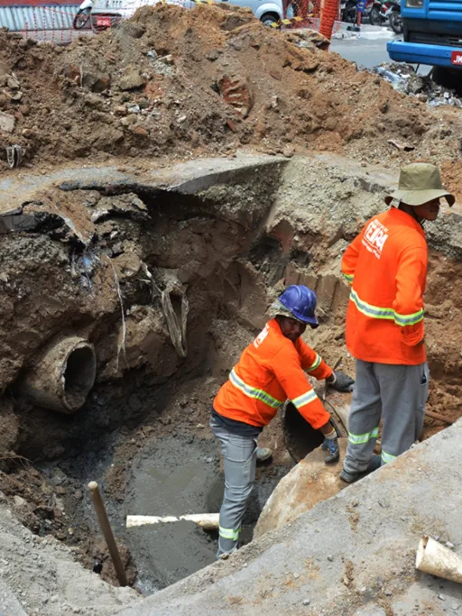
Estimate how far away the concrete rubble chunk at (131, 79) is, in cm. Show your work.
Edge pixels: (117, 82), (146, 82)
Real size ≈ 30.9 cm
Size in the image = 146 − 117 = 29 px
Focal length ≈ 660 px
Depth = focal length × real size / size in the image = 660 × 30.9 / 29 = 703.2 cm
